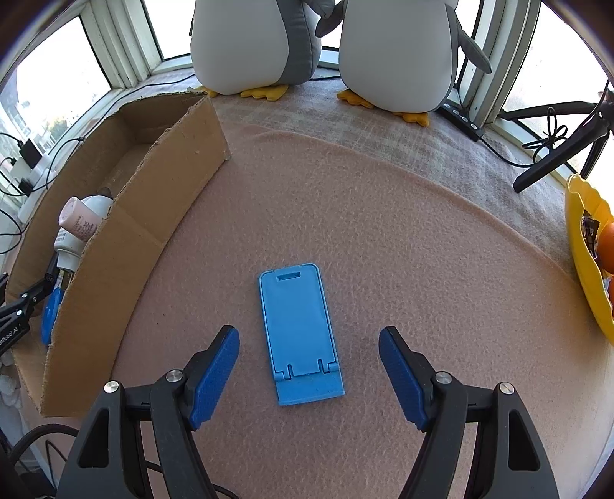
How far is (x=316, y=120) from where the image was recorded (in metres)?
0.20

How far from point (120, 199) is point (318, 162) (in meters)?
0.14

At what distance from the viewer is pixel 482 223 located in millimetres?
153

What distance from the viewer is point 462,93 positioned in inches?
7.70

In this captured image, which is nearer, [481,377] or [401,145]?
[481,377]

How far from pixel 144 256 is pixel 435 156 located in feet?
0.83

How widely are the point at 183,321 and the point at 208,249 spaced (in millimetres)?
51

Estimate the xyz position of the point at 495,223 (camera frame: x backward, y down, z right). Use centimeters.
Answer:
(-15.2, -3.6, 15.9)

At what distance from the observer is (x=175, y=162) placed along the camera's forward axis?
126 mm

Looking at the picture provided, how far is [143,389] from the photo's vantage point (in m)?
0.07

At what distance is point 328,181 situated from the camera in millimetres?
169

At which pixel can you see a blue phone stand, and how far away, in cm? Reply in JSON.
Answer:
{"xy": [301, 332], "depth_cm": 12.6}

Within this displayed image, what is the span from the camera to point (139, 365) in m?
0.12

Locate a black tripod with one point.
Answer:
(564, 150)

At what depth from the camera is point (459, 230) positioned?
5.96 inches

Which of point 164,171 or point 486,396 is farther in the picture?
point 164,171

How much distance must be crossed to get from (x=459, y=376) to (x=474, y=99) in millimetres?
307

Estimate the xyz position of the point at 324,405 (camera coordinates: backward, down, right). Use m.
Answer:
(-0.115, 0.076, 0.009)

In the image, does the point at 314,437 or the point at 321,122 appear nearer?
the point at 314,437
